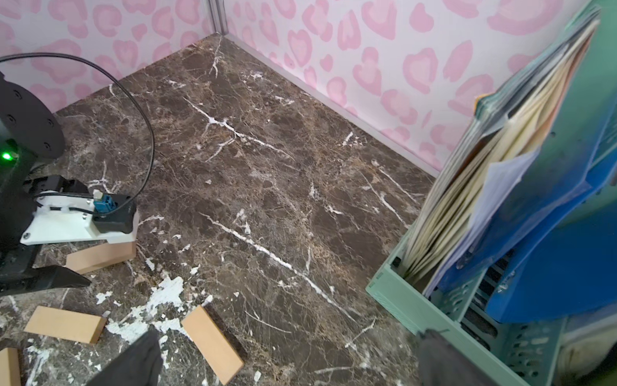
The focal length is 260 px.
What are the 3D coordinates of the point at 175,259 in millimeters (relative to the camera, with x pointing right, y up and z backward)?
(-198, -92, -372)

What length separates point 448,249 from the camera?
24.6cm

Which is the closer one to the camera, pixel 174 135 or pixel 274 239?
pixel 274 239

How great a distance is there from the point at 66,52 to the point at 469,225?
73.5 cm

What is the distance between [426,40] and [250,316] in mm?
448

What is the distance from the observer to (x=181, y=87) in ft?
1.87

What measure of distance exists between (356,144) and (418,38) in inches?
7.09

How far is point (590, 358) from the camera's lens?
0.872 ft

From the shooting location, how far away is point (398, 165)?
49.0 cm

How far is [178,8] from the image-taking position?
604 mm

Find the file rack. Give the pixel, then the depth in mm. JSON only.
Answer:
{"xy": [443, 317], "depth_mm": 273}

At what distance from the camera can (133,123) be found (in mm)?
508

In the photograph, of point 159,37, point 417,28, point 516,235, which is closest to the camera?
point 516,235

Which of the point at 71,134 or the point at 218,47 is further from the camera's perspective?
the point at 218,47

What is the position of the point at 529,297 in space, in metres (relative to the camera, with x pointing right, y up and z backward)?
(0.266, -0.118, -0.337)

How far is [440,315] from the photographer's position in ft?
0.90

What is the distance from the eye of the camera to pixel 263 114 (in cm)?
53.8

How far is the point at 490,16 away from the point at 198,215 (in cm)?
47.3
